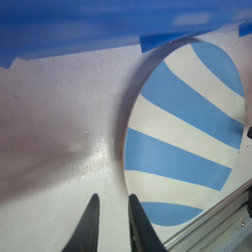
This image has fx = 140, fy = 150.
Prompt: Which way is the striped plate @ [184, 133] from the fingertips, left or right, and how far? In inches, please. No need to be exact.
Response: right: 3

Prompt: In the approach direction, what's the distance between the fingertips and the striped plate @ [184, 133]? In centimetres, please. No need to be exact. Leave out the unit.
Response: 8

